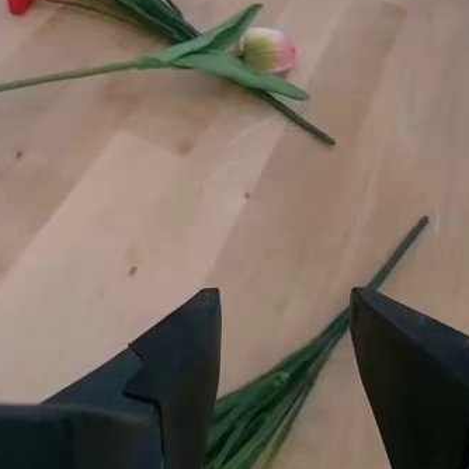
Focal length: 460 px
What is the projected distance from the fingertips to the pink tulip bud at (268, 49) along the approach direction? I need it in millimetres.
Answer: ~242 mm
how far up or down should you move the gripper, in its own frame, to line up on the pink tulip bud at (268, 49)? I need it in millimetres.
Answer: up by 69 mm
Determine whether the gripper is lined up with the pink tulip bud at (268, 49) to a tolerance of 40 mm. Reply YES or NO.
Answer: NO
